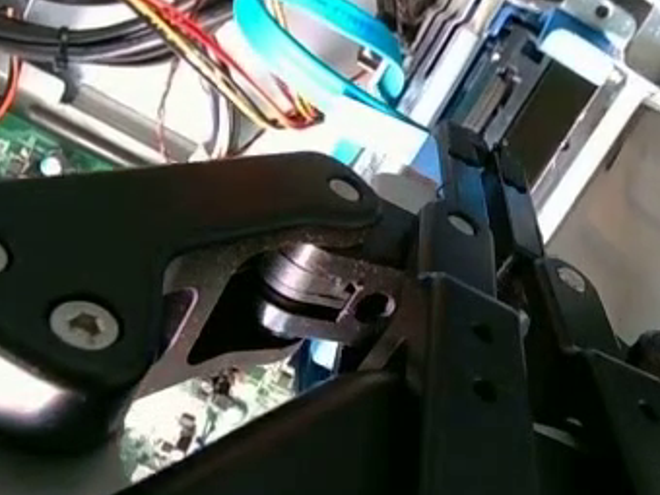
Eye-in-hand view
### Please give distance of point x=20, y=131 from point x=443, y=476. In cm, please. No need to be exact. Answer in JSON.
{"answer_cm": 29}

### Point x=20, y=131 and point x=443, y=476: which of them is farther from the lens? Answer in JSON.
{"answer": "point x=20, y=131"}

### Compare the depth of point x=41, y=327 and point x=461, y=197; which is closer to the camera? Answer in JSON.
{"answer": "point x=41, y=327"}

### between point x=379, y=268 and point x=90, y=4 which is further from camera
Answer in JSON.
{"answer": "point x=90, y=4"}

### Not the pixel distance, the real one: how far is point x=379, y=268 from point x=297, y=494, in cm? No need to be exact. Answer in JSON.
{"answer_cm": 4}

